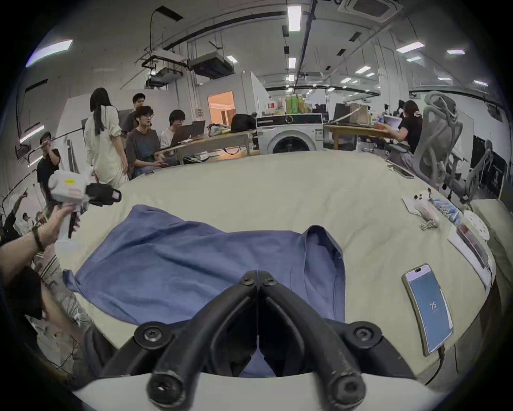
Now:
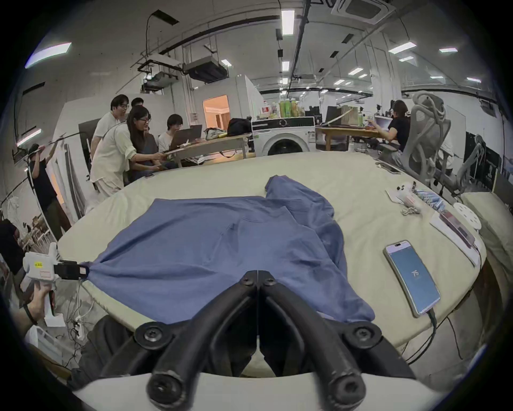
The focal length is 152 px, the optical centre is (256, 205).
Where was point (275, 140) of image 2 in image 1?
[281, 137]
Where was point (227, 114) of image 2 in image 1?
[232, 110]
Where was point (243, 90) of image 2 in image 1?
[248, 87]
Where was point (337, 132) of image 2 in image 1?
[344, 131]
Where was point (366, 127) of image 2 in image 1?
[376, 126]
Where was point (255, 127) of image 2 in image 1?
[260, 123]
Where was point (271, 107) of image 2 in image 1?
[277, 103]
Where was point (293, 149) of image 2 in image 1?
[300, 147]
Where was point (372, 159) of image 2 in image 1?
[384, 161]
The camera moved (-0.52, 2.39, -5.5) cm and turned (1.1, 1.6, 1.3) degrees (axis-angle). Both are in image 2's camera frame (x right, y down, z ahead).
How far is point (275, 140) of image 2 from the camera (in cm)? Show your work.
Match in image 1: (281, 137)
Lens distortion: small
Without the rotation = (281, 137) rotated by (-1.1, -1.6, -1.3) degrees = (275, 140)
Parallax in x = 275 − 275 = 0 px, too small to triangulate
Depth ≈ 131.6 cm
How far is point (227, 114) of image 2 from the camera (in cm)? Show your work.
Match in image 1: (232, 110)
Lens distortion: too large to triangulate
Depth ≈ 570.0 cm
